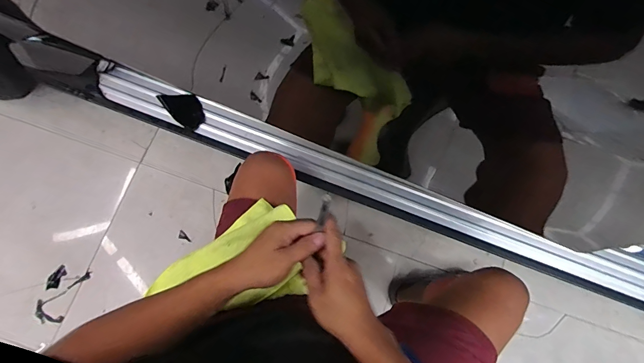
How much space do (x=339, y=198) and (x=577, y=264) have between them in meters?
0.627

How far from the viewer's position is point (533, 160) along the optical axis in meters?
0.663

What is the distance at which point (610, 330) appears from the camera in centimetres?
107.1

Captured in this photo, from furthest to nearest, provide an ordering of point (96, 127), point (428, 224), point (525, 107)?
point (96, 127) → point (428, 224) → point (525, 107)

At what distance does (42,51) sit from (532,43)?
1.065 meters

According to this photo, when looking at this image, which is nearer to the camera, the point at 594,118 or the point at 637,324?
the point at 637,324

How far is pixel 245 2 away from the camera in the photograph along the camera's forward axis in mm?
1222

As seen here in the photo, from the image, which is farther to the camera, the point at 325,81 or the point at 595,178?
the point at 595,178

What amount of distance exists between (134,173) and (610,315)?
1563mm

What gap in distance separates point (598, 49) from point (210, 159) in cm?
101.8

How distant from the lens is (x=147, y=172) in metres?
1.208

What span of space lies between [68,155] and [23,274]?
1.300 ft

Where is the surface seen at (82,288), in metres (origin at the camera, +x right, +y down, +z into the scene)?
(-0.737, 0.328, 1.123)

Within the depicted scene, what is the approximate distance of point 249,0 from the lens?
121.9 centimetres

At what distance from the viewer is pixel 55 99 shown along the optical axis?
124.6 centimetres

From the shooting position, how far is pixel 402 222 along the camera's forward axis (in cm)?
116.5

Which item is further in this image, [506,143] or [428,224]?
[428,224]

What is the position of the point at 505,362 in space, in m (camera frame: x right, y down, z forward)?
(0.549, 0.541, 1.095)

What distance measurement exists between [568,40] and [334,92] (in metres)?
0.399

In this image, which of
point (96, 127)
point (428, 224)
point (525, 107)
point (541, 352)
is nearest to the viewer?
point (525, 107)

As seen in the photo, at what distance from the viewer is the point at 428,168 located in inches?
48.09

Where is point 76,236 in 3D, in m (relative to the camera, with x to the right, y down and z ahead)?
(-0.783, 0.176, 1.164)

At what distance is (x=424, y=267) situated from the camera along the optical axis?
1118 mm
